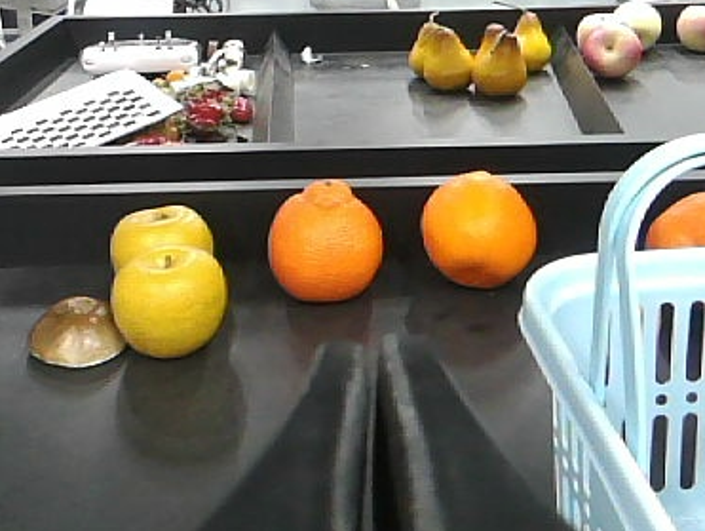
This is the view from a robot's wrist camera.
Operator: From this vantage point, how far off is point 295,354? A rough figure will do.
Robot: Looks like 69 centimetres.
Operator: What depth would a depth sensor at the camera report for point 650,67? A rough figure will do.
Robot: Estimated at 140 centimetres.
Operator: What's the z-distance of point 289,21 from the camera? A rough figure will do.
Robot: I'd say 151 centimetres.
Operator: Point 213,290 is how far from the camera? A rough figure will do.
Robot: Depth: 68 centimetres.
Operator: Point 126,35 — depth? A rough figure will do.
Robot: About 150 centimetres.
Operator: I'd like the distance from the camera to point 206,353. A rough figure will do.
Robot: Its depth is about 69 centimetres.
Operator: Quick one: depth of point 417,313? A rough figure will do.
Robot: I'd say 74 centimetres.
